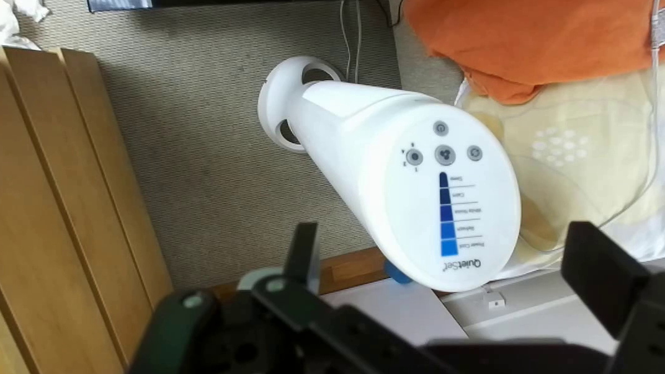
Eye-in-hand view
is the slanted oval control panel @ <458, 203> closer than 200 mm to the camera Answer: Nope.
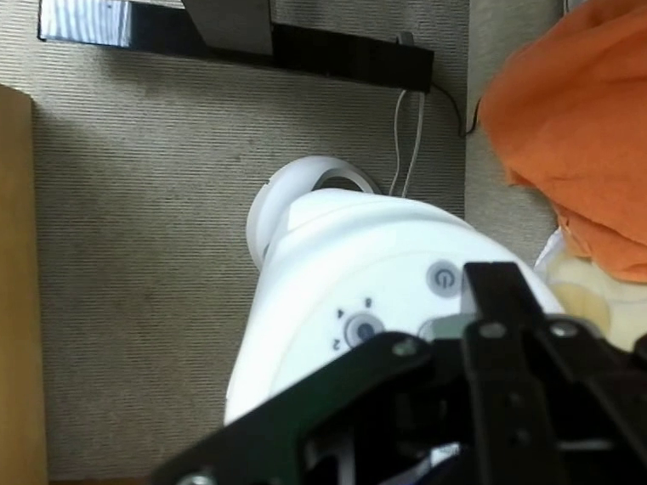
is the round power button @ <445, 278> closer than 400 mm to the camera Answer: Yep.
